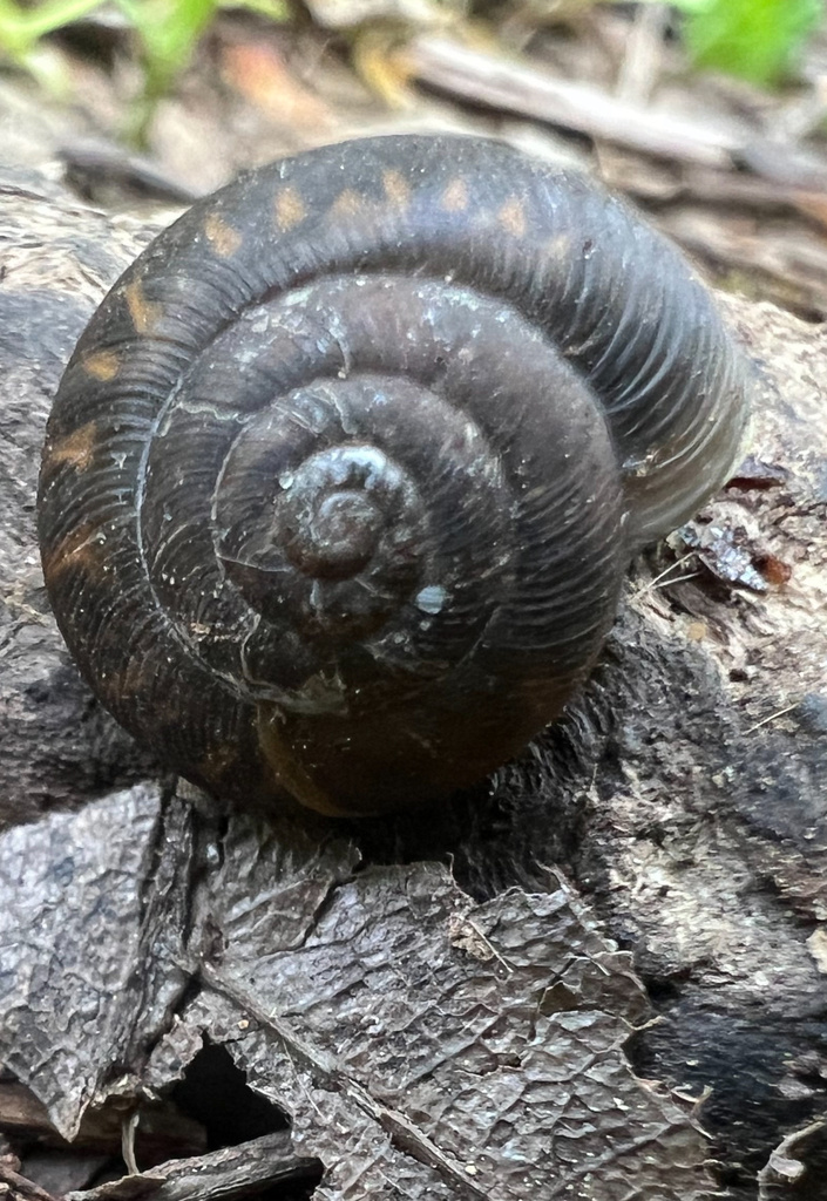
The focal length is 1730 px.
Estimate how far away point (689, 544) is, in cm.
5.8
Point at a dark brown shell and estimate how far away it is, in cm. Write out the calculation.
Position in the image: (377, 463)
Edge pixels: (112, 708), (636, 223)
Size in pixels = sqrt((636 - 112)^2 + (708 - 223)^2) = 714 px
True size ≈ 2.0 cm
Distance = focal length * true size / size in pixels = 1730 * 2.0 / 714 = 4.8 cm
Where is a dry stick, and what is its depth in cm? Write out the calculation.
Position in the image: (567, 103)
Edge pixels: (405, 53), (734, 154)
Size in pixels = sqrt((734 - 405)^2 + (154 - 53)^2) = 344 px
True size ≈ 1.7 cm
Distance = focal length * true size / size in pixels = 1730 * 1.7 / 344 = 8.5 cm
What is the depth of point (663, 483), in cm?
5.1
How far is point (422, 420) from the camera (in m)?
0.048
